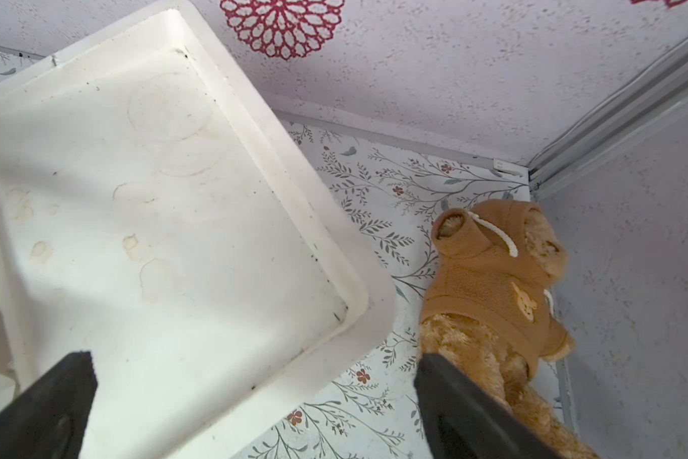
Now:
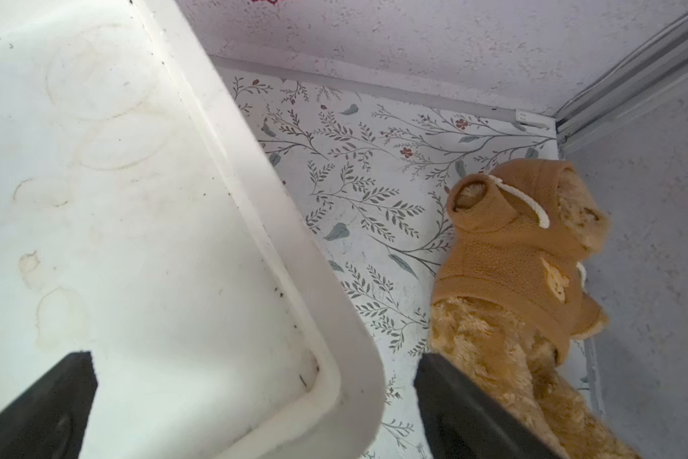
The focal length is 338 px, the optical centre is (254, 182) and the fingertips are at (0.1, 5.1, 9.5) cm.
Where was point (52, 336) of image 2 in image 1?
[153, 292]
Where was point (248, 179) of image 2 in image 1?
[298, 176]
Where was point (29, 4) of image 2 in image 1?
[113, 58]
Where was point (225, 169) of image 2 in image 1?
[273, 173]
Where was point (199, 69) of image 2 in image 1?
[254, 102]
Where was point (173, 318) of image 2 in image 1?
[240, 278]
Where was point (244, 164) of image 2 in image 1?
[294, 166]
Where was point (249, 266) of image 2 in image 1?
[291, 241]
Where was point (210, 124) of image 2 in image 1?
[265, 139]
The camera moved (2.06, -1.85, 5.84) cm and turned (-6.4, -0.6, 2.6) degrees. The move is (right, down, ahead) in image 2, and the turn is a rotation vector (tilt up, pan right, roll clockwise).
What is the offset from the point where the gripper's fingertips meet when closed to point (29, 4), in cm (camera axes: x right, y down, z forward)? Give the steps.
Same point in image 1: (113, 58)
Lens distortion: small
Without the rotation = (113, 58) rotated by (6.4, 0.6, -2.6) degrees = (104, 21)
Disparity in x = 104 - 29 = 75 px
Pixels from centre = 104 - 254 = -150 px
Depth = (focal length × move right - pixels from centre × move ahead) / disparity = (338 × 2.06 - (-150) × 5.84) / 75 = (696.28 - (-876)) / 75 = 1572.28 / 75 = 21.0 cm
Right of the camera ≈ -14.0 cm
Down from the camera ≈ -10.2 cm
Offset = (right, down, depth) - fingertips = (-14.0, -10.2, 21.0) - (0.1, 5.1, 9.5) = (-14.1, -15.3, 11.5) cm
Would closing now pinch that exact spot? no
